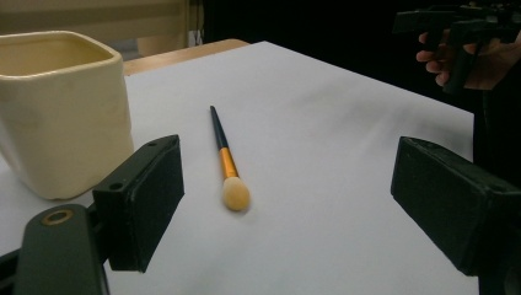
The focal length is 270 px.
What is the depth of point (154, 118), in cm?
34.2
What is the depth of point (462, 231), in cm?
5.9
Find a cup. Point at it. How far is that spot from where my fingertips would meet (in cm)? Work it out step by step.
Where the fingertips would meet: pixel (284, 152), depth ≈ 11.2 cm
Cup: pixel (65, 137), depth ≈ 18.8 cm
Ahead = object depth - fingertip depth = 18.8 - 11.2 = 7.6 cm
Right of the fingertips ≈ -14.9 cm
Down from the fingertips ≈ -1.0 cm
Total distance = √(ahead² + right² + down²) = √(7.6² + (-14.9)² + (-1.0)²) = 16.8 cm
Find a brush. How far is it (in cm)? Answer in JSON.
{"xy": [236, 192], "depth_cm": 24.1}
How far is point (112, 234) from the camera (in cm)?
6.2
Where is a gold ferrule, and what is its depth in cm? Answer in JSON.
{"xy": [230, 172], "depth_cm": 26.8}
